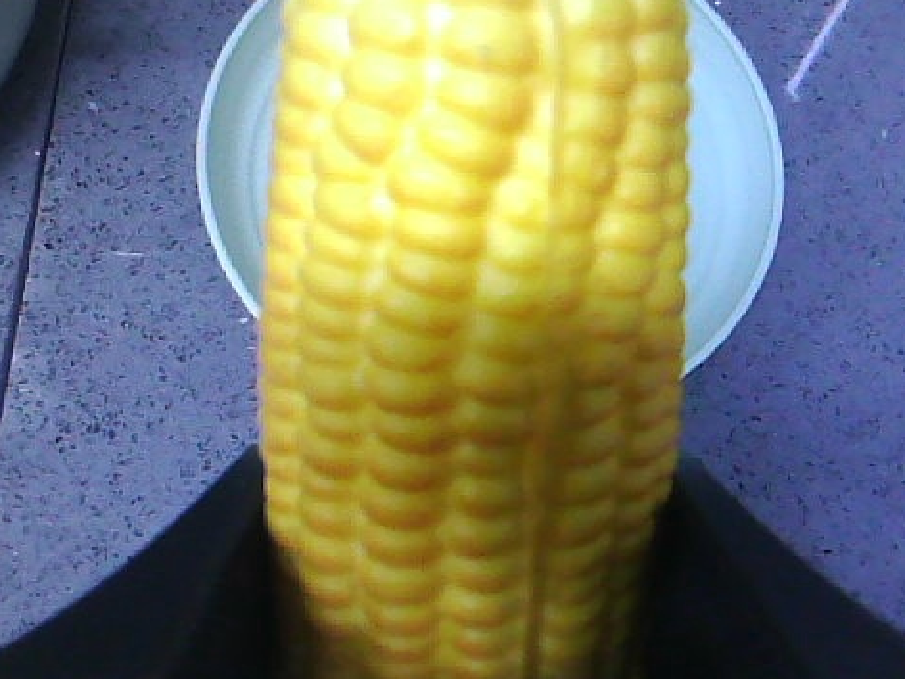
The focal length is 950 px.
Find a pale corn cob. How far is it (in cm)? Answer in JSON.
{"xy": [474, 296], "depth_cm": 8.3}
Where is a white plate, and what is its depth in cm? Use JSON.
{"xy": [733, 133], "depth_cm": 34.1}
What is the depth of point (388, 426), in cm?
8.7
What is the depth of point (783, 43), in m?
0.38
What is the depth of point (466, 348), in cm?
8.4
